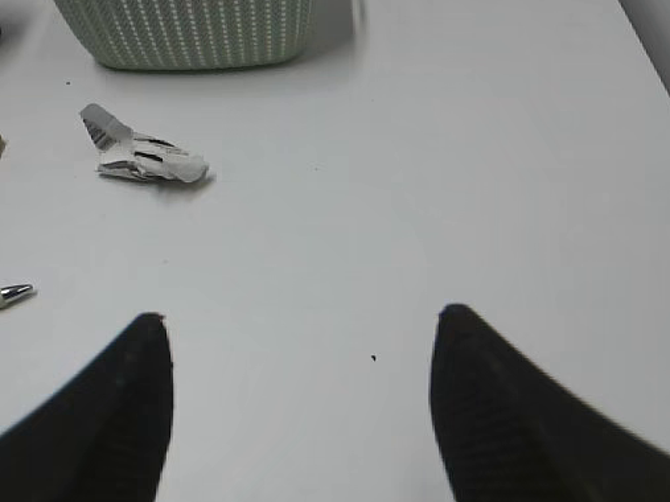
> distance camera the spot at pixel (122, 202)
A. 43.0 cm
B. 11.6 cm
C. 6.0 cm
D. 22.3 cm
A
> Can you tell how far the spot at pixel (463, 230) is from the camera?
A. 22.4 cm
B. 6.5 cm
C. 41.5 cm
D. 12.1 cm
C
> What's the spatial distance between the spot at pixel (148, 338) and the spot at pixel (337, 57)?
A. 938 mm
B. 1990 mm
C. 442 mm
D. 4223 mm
C
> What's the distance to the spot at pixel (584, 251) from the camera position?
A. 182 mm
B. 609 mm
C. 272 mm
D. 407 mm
D
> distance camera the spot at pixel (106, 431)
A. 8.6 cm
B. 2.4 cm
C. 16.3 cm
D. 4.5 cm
A
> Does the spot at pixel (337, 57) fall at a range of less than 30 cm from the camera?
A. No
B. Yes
A
